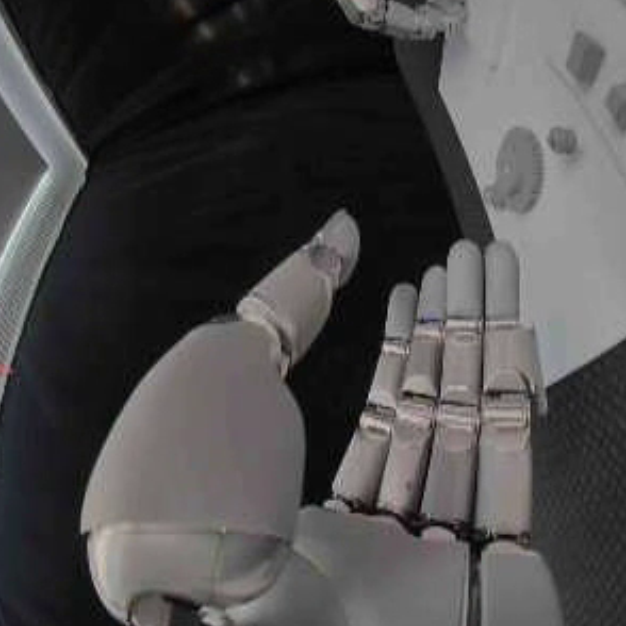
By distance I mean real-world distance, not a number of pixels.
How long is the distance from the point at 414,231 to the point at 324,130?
45.8 cm

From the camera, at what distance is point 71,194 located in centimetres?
153.9

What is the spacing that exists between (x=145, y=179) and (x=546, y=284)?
1513 millimetres

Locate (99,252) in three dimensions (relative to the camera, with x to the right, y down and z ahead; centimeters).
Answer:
(-101.9, -25.0, 115.5)

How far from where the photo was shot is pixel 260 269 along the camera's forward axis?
794mm

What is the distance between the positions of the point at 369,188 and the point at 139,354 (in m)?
0.820

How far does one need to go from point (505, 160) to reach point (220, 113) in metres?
1.310

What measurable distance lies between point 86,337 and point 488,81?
1.360 m

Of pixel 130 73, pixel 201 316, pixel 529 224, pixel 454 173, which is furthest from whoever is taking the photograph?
pixel 130 73

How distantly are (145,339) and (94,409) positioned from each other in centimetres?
30.5

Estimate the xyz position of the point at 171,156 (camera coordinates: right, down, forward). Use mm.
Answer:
(-662, -599, 1205)

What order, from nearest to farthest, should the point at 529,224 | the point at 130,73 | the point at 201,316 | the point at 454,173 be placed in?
the point at 529,224 < the point at 454,173 < the point at 201,316 < the point at 130,73

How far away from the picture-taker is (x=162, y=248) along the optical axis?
0.975 metres

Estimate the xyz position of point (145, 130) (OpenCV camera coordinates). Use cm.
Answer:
(-97.6, -87.2, 142.4)

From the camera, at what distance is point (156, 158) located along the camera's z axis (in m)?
1.255

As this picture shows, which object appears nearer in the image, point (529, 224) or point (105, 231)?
point (529, 224)

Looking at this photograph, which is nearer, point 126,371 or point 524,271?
point 524,271

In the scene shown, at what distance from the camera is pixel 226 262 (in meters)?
0.844

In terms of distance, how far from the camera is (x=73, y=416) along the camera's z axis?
0.856 m

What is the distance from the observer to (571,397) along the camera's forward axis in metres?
0.164

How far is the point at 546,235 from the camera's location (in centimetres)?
18.5

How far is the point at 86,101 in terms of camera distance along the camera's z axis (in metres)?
1.304

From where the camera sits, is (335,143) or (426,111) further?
(335,143)
